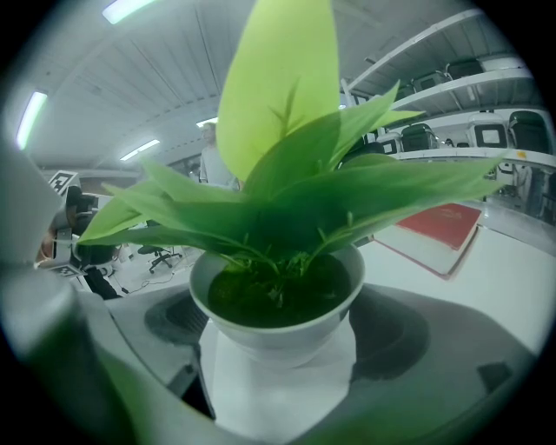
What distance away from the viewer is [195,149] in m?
3.39

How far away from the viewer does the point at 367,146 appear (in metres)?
0.48

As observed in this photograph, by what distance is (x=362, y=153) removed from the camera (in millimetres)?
513

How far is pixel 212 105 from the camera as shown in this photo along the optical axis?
6.417 ft
